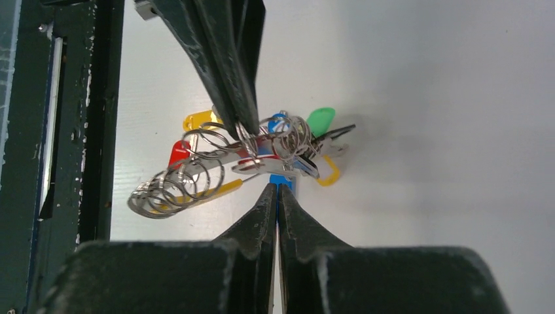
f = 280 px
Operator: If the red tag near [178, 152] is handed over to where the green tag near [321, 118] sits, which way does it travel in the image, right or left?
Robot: right
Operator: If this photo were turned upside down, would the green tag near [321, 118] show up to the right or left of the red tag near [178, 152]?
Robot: left
